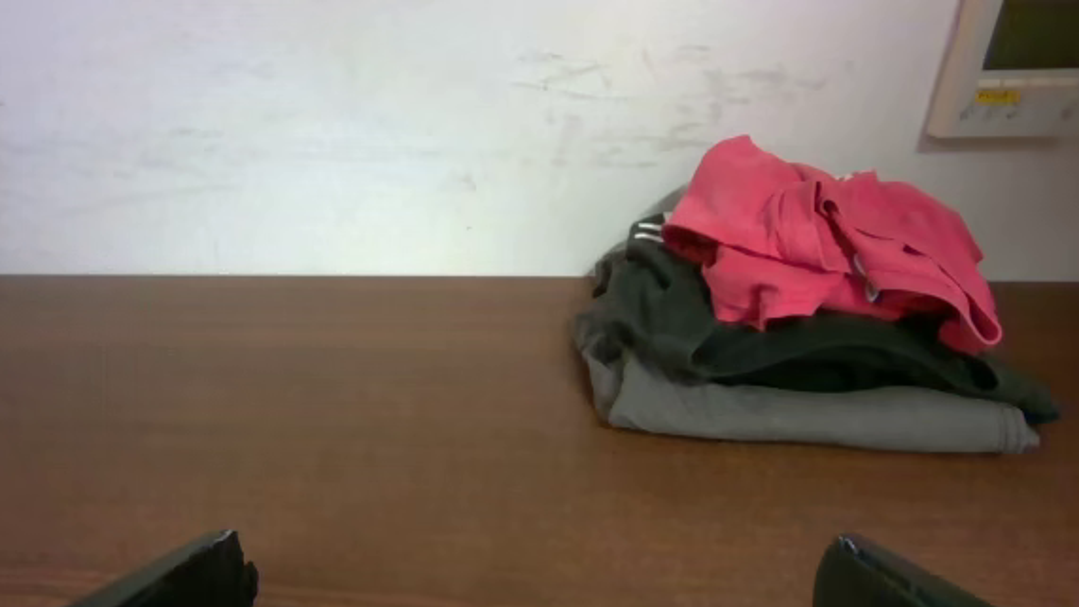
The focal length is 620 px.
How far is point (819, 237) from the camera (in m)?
0.395
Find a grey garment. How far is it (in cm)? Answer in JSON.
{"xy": [907, 418], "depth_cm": 37.2}
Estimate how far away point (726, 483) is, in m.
0.363
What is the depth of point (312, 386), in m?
0.460
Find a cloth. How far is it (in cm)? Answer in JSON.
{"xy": [807, 242], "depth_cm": 39.3}
